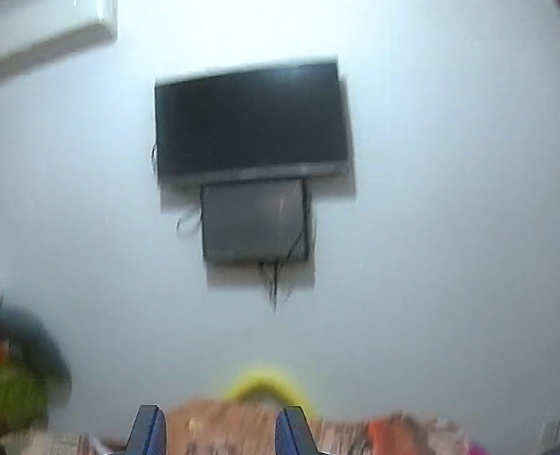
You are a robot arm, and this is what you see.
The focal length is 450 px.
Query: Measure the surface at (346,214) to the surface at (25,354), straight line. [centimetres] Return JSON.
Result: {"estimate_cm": 145.5}
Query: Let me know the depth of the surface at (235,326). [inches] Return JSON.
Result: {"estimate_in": 67.6}
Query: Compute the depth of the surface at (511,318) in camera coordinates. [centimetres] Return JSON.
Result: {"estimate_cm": 156.1}
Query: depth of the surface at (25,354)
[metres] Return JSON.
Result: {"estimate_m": 1.630}
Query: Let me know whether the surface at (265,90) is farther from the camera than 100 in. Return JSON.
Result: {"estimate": false}
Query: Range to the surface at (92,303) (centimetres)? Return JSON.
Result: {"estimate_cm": 181.0}
